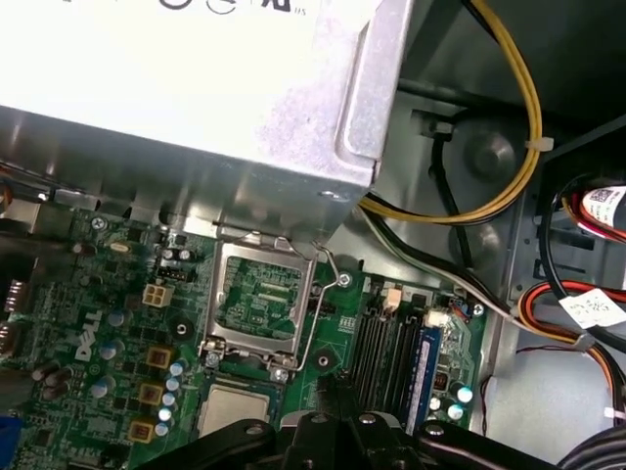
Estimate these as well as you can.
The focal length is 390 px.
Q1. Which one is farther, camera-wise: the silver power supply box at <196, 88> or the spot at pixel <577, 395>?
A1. The spot at pixel <577, 395> sits farther back.

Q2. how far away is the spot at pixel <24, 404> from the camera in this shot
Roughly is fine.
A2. It's roughly 20 cm from the lens.

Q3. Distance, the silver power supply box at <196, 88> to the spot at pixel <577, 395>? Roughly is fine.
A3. My estimate is 25 cm.

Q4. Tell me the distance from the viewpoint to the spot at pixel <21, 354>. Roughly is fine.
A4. I'd estimate 20 cm.

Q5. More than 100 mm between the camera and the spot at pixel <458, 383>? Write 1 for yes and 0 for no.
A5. 1

